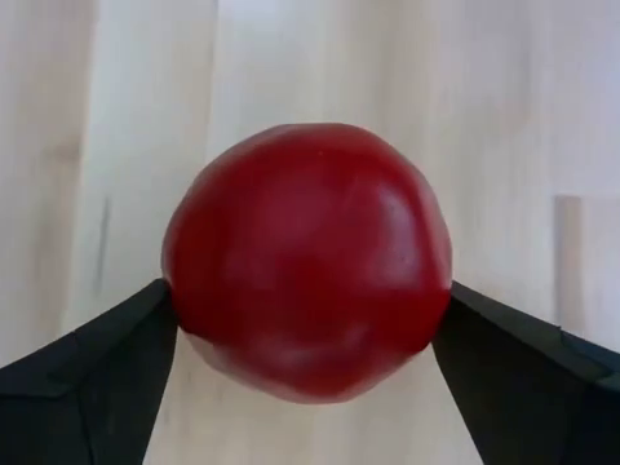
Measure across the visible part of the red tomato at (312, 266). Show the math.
Physical span ~ 5.9 cm
Edges: (226, 151), (391, 371)
Span in pixels = sqrt((391 - 226)**2 + (371 - 151)**2) = 275 px
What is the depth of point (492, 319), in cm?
8.0
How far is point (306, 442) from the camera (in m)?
0.14
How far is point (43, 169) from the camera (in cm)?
15.2
